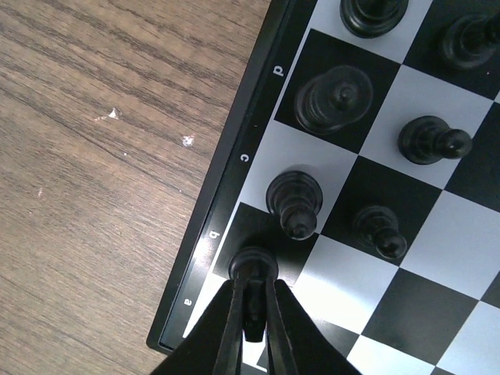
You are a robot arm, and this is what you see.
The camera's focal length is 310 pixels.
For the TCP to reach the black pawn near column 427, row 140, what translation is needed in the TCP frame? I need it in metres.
right by 0.052, up by 0.046, forward by 0.018
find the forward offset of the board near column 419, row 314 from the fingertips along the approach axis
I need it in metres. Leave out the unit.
0.012
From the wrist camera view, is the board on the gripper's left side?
No
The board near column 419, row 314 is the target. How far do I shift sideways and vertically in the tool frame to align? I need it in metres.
right by 0.063, down by 0.020
